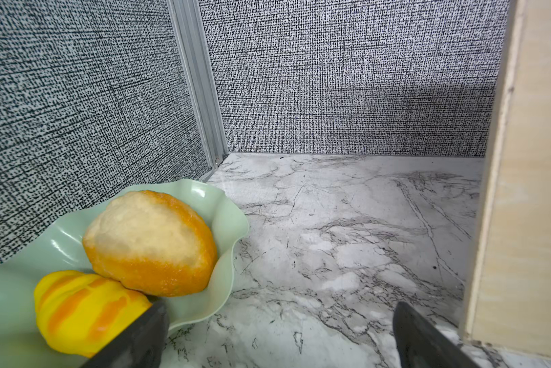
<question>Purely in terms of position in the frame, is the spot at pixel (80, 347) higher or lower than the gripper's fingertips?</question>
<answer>Lower</answer>
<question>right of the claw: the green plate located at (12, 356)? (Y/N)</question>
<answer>N</answer>
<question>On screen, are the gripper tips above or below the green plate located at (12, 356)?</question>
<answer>Above</answer>
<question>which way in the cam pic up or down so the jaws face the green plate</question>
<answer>Down</answer>
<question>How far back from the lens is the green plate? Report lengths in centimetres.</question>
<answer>16.0 centimetres</answer>
